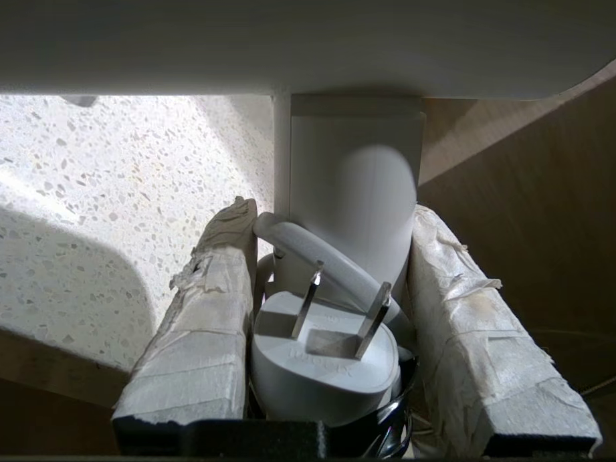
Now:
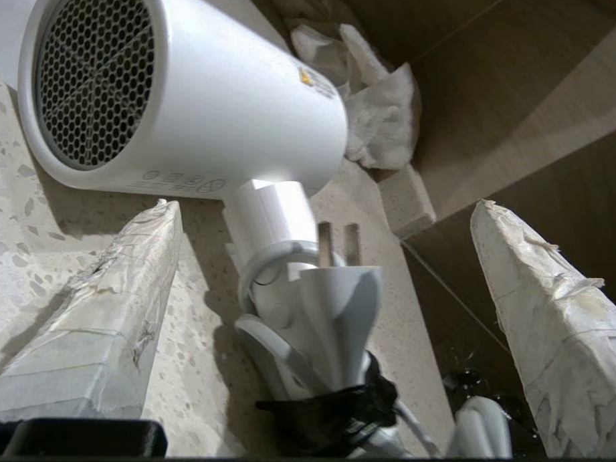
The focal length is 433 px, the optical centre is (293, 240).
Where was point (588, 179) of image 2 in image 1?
[515, 165]
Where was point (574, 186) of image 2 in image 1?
[504, 171]
